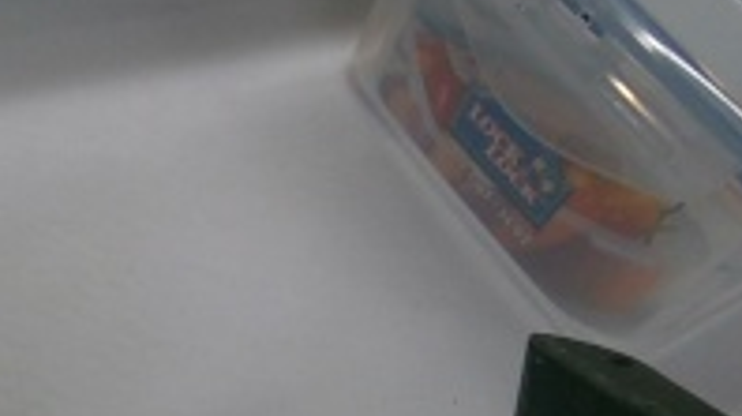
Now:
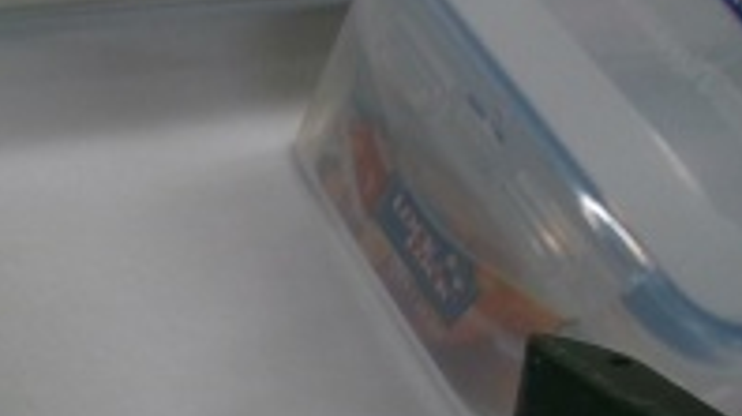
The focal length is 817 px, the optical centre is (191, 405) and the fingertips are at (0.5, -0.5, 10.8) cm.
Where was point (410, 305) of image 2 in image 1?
[492, 215]
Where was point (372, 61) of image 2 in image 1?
out of view
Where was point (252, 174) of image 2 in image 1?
[305, 100]
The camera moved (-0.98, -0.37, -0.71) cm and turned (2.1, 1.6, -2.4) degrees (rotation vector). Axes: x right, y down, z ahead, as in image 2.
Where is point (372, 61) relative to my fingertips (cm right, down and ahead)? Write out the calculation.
Match in image 1: out of view, so can't triangulate
Depth by eye ≈ 17.9 cm
Right of the camera = (x − centre x) × depth ÷ focal length = (372 − 191) × 17.9 ÷ 817 = 4.0 cm
Down from the camera = (y − centre y) × depth ÷ focal length = (61 − 405) × 17.9 ÷ 817 = -7.5 cm
Offset = (right, down, depth) − fingertips = (4.0, -7.5, 17.9) − (0.5, -0.5, 10.8) = (3.5, -7.0, 7.1) cm
Between the fingers? no
